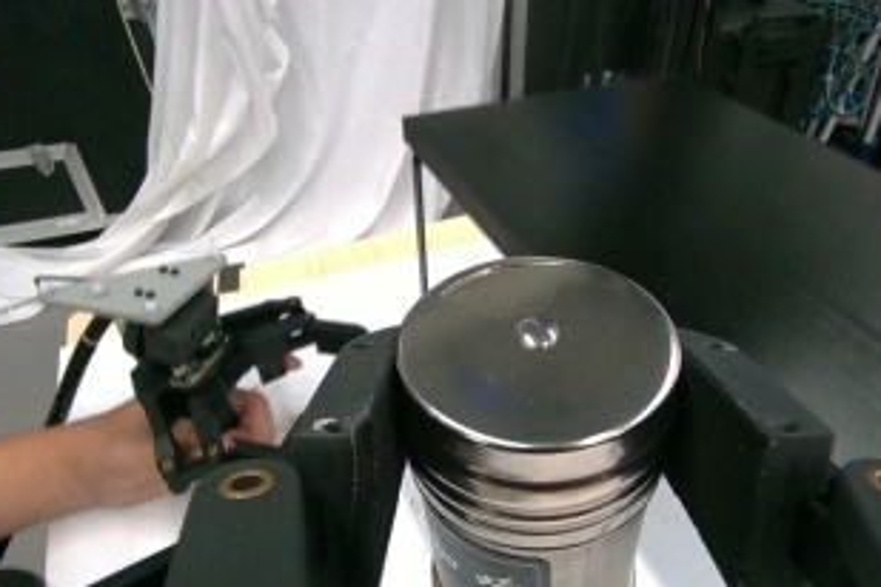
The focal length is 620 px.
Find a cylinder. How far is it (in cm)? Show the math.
Pixel: (540, 351)
Opposite edges: (409, 445), (654, 488)
Apparent span = √((654 - 409)² + (488 - 445)²) = 249 px
Actual span ≈ 3.4 cm
Depth = focal length · actual span / apparent span = 620 · 3.4 / 249 = 8.5 cm
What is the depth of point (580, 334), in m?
0.09
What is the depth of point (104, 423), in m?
0.37
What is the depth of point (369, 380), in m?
0.08
